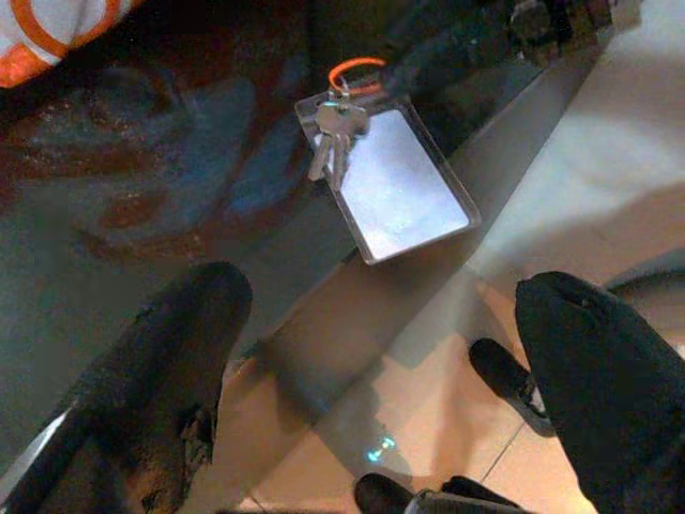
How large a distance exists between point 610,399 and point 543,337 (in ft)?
0.065

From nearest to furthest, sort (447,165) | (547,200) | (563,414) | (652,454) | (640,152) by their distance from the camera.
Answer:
(652,454) → (563,414) → (447,165) → (640,152) → (547,200)

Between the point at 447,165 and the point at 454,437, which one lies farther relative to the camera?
the point at 454,437

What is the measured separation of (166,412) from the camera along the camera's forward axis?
0.211ft

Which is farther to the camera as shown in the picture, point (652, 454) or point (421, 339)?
point (421, 339)

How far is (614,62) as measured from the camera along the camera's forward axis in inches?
17.62

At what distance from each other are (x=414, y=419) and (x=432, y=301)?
0.196 metres

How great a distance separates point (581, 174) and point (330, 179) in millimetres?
470

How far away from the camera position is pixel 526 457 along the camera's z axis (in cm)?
67.0

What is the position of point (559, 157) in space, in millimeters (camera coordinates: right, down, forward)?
(281, -131, 576)

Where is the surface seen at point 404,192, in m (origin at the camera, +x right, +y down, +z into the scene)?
(0.031, -0.035, 0.233)

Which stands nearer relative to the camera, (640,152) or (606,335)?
(606,335)

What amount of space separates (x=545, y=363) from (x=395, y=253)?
13.5 centimetres

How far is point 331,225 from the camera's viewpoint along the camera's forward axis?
22.4cm

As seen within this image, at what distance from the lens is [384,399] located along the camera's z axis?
2.316 feet

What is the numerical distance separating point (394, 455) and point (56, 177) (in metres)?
0.602

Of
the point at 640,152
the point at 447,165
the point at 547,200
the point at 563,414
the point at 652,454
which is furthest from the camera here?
the point at 547,200

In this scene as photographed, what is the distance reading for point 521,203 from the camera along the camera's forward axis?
68.7 cm

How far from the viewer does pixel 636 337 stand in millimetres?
71

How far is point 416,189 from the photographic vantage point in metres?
0.234

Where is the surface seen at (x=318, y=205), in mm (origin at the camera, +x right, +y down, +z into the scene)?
(-15, -27, 228)

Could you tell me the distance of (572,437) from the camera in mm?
79

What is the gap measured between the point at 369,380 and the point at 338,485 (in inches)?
6.39
